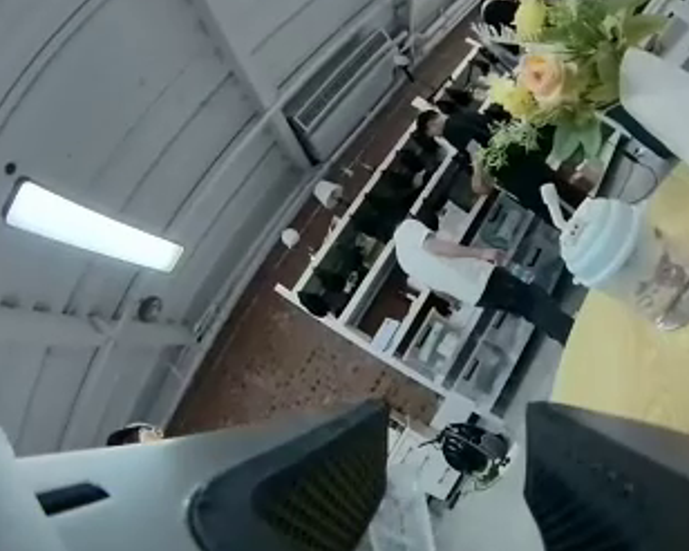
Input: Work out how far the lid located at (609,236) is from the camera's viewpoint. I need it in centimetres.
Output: 23
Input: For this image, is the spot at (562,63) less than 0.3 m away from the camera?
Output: Yes
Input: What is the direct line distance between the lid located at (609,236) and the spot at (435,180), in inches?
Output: 101
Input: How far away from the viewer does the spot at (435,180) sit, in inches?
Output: 103
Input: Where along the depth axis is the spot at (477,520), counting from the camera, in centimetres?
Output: 182
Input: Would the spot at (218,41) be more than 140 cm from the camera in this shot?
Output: Yes
